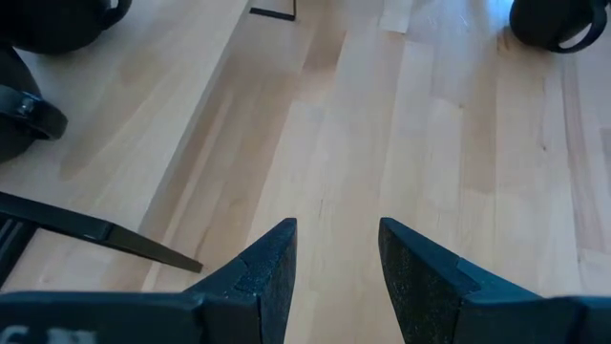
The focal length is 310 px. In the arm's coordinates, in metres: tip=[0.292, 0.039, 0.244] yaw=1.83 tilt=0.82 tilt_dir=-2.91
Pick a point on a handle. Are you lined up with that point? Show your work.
Handle: pixel (109, 19)
Going straight down, the gripper lands at: (312, 298)
Error right in the image ~ -0.176 m
Error up in the image ~ 0.203 m
Image right, in the arm's axes = (cos(yaw), sin(yaw)) = (cos(1.83), sin(1.83)) = (-0.256, 0.967)
Image up, in the arm's axes = (-sin(yaw), cos(yaw)) = (-0.967, -0.256)
Move = error right * image right + error up * image up = -0.176 * (-0.256, 0.967) + 0.203 * (-0.967, -0.256) = (-0.151, -0.222) m
New position = tip + move = (0.292, 0.039) + (-0.151, -0.222) = (0.141, -0.183) m
Length of the move = sqrt((-0.151)**2 + (-0.222)**2) = 0.268 m
Lined up (within 0.02 m)? 0.268 >= 0.02, so no
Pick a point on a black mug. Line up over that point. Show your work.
Black mug: pixel (32, 120)
Going straight down, the gripper lands at: (312, 298)
Error right in the image ~ -0.182 m
Error up in the image ~ 0.087 m
Image right, in the arm's axes = (cos(yaw), sin(yaw)) = (cos(1.83), sin(1.83)) = (-0.256, 0.967)
Image up, in the arm's axes = (-sin(yaw), cos(yaw)) = (-0.967, -0.256)
Move = error right * image right + error up * image up = -0.182 * (-0.256, 0.967) + 0.087 * (-0.967, -0.256) = (-0.038, -0.198) m
New position = tip + move = (0.292, 0.039) + (-0.038, -0.198) = (0.254, -0.159) m
Length of the move = sqrt((-0.038)**2 + (-0.198)**2) = 0.202 m
Lined up before the move (within 0.02 m)? 0.202 >= 0.02, so no
